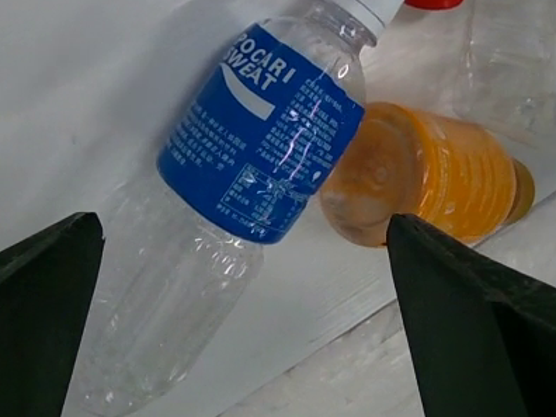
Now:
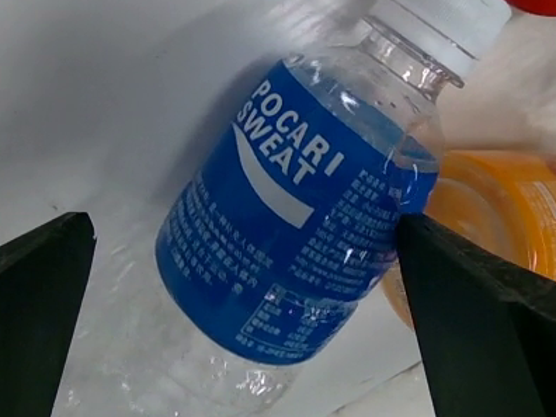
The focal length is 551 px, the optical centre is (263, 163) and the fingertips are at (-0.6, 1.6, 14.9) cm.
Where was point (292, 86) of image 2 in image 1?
[262, 34]
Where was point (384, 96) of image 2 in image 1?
[324, 41]
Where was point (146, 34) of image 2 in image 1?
[149, 16]
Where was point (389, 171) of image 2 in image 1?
[326, 83]
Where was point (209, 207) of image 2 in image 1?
[202, 115]
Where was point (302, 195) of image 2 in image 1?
[267, 97]
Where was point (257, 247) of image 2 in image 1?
[235, 135]
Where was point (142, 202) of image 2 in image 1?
[141, 142]
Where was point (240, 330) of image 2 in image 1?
[220, 200]
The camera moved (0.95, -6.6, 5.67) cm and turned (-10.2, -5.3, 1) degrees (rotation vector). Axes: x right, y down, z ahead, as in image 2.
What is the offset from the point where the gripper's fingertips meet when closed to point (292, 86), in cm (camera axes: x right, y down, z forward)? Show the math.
Same point in image 1: (262, 34)
Lens distortion: small
Without the rotation = (262, 34) rotated by (10.2, 5.3, -1) degrees = (311, -76)
Disparity in y = -76 - 86 = -162 px
Pixels from centre = -76 - 163 = -239 px
Depth = (focal length · move down - pixels from centre · move ahead) / disparity = (551 · (-6.6) - (-239) · 5.67) / (-162) = (-3636.6 - (-1355.13)) / (-162) = -2281.47 / (-162) = 14.1 cm
Right of the camera = (x - centre x) · depth / focal length = (292 - 263) · 14.1 / 551 = 0.7 cm
Down from the camera = (y - centre y) · depth / focal length = (86 - 163) · 14.1 / 551 = -2.0 cm
Offset = (right, down, depth) - fingertips = (0.7, -2.0, 14.1) - (-0.6, 1.6, 14.9) = (1.3, -3.6, -0.8) cm
Would the fingertips close on that exact spot? no
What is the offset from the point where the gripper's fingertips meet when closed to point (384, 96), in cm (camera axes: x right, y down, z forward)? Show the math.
Same point in image 1: (324, 41)
Lens distortion: small
Without the rotation = (324, 41) rotated by (10.2, 5.3, -1) degrees = (378, -72)
Disparity in y = -72 - 96 = -168 px
Pixels from centre = -72 - 163 = -235 px
Depth = (focal length · move down - pixels from centre · move ahead) / disparity = (551 · (-6.6) - (-235) · 5.67) / (-168) = (-3636.6 - (-1332.45)) / (-168) = -2304.15 / (-168) = 13.7 cm
Right of the camera = (x - centre x) · depth / focal length = (384 - 263) · 13.7 / 551 = 3.0 cm
Down from the camera = (y - centre y) · depth / focal length = (96 - 163) · 13.7 / 551 = -1.7 cm
Offset = (right, down, depth) - fingertips = (3.0, -1.7, 13.7) - (-0.6, 1.6, 14.9) = (3.6, -3.3, -1.2) cm
Would the fingertips close on that exact spot? no
